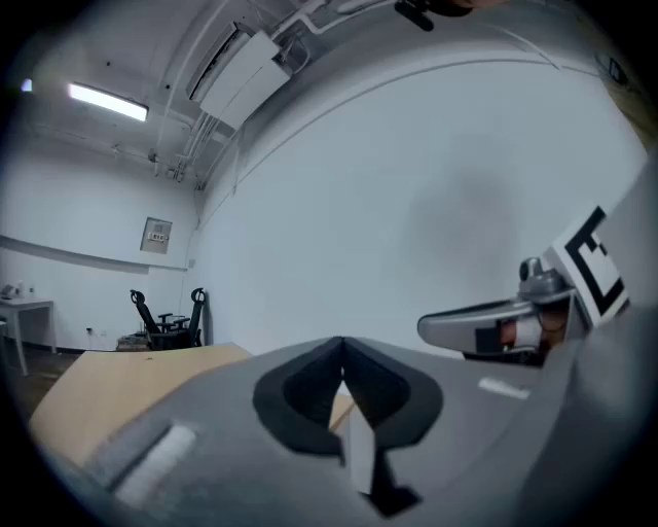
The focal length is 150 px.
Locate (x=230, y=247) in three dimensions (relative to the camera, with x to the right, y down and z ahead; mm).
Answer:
(-840, -112, 1114)

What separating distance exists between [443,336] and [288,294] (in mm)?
629

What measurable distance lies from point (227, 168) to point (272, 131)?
0.994 m

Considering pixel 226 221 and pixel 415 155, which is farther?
pixel 226 221

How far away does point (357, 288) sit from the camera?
1.608 ft

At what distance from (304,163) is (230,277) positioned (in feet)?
3.115

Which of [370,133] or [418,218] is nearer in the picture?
[418,218]

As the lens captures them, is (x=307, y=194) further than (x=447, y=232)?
Yes

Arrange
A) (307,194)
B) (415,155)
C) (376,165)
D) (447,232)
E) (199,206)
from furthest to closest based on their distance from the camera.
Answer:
(199,206)
(307,194)
(376,165)
(415,155)
(447,232)

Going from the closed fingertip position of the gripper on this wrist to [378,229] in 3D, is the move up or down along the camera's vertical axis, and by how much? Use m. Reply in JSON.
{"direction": "up", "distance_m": 0.156}

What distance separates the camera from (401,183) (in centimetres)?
45.3

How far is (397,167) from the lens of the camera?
465mm

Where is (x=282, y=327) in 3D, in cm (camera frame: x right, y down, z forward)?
(-24.0, 30.2, 65.4)

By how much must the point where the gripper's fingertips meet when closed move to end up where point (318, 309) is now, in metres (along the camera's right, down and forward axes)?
(-0.071, 0.125, 0.450)

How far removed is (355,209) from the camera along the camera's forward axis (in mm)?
533

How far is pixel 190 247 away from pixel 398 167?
304.9cm

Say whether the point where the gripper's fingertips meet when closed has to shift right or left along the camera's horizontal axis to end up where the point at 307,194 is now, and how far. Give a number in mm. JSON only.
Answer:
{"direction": "left", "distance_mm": 134}

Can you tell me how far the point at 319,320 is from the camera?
1.807 ft

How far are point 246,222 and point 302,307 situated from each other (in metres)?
0.792

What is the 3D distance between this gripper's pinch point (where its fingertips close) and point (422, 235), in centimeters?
40.0

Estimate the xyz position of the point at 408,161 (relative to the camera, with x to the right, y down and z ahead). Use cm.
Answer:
(24.9, -34.0, 44.5)

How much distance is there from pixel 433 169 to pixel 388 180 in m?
0.152

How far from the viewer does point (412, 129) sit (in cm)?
44.3

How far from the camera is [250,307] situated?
831 mm

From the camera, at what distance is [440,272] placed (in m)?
0.367

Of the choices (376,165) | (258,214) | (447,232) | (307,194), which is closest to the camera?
(447,232)

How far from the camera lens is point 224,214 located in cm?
134.4
